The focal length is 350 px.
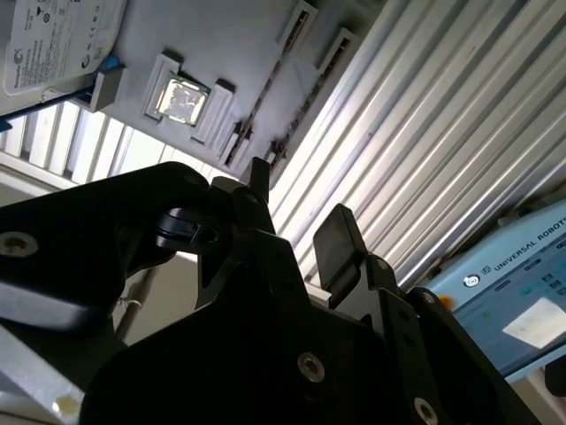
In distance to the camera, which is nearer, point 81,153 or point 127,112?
point 127,112

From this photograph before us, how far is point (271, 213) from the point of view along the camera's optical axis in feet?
1.198

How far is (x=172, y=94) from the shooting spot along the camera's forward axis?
287 millimetres

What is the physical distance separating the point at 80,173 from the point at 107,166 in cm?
2.9

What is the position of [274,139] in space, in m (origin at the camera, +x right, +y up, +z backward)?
(-0.007, 0.065, -0.315)

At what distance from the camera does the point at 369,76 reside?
29.4 cm

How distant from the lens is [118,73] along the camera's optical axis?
278 mm

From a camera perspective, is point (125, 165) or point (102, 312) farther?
point (125, 165)

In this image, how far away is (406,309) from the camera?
0.313ft

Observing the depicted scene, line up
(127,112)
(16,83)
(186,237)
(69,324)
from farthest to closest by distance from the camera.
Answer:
(127,112), (16,83), (186,237), (69,324)

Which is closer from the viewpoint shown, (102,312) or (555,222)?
(102,312)

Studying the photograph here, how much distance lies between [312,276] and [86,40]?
0.309 metres

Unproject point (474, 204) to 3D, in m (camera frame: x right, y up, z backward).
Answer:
(0.198, 0.008, -0.358)

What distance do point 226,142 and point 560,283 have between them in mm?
380

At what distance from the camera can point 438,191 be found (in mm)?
351

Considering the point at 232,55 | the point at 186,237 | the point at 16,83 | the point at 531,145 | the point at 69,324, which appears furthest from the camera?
the point at 531,145

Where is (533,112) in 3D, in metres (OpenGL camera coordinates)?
(0.225, 0.088, -0.310)

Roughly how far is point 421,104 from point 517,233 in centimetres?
15.8

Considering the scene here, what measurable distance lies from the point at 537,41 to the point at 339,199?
208mm

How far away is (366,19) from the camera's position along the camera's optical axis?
0.881ft

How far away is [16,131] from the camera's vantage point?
319 millimetres

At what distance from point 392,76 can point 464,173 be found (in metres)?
0.124

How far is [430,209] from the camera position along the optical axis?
361 millimetres
